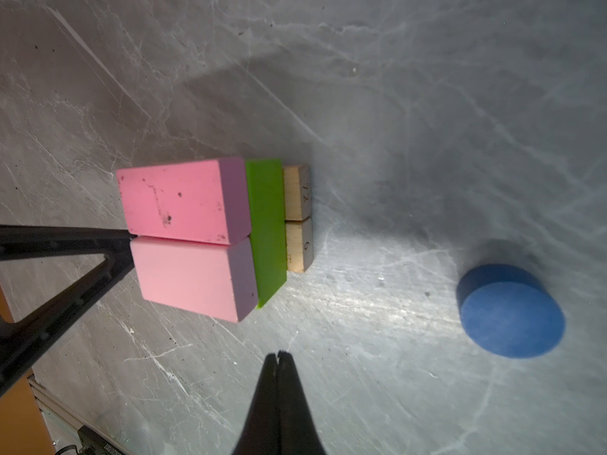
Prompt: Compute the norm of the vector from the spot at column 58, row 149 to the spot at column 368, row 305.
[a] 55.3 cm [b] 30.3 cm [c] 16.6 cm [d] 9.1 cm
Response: [b]

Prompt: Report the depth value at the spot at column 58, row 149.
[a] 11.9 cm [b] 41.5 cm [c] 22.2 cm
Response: [c]

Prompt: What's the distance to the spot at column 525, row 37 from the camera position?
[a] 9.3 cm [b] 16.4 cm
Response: [a]

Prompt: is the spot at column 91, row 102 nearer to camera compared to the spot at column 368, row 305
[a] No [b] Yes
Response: [a]

